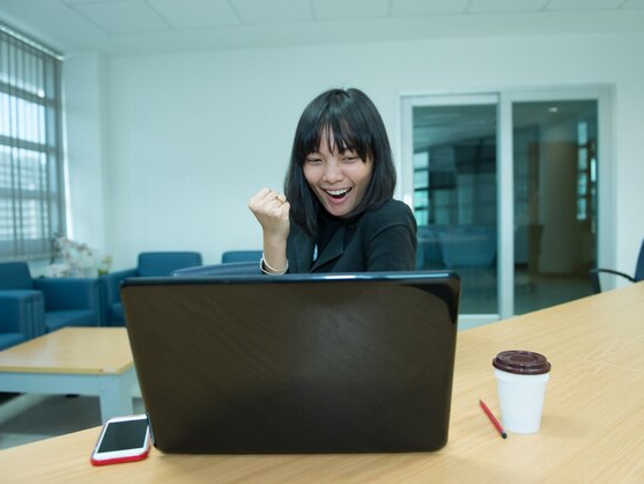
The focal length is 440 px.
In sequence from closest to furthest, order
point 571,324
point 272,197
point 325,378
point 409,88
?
point 325,378, point 272,197, point 571,324, point 409,88

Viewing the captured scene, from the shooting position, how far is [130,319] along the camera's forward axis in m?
0.48

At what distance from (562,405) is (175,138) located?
433 cm

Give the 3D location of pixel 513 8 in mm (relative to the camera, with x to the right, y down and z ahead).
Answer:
(1504, -1824, 3430)

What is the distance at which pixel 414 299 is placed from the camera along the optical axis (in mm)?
455

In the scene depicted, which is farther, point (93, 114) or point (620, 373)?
point (93, 114)

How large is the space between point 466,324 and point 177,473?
4.03 meters

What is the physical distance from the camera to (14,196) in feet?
12.7

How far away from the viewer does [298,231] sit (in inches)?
45.6

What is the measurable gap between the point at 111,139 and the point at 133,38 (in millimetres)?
1042

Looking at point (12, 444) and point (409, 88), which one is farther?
point (409, 88)

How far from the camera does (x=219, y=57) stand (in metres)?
4.34

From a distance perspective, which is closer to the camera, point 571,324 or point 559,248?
point 571,324

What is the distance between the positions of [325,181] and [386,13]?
3085 mm

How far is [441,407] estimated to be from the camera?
0.52 metres

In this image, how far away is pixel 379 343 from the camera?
479 millimetres

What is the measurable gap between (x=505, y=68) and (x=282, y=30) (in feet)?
6.76

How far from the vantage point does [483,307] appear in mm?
4355

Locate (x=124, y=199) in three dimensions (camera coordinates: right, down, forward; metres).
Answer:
(-2.00, -0.43, 4.52)

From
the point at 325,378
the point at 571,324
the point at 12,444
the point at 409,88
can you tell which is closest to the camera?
the point at 325,378

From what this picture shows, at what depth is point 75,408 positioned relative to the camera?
256 centimetres

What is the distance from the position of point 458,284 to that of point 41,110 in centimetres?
485

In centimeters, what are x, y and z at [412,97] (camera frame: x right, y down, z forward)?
(87, -138, 423)
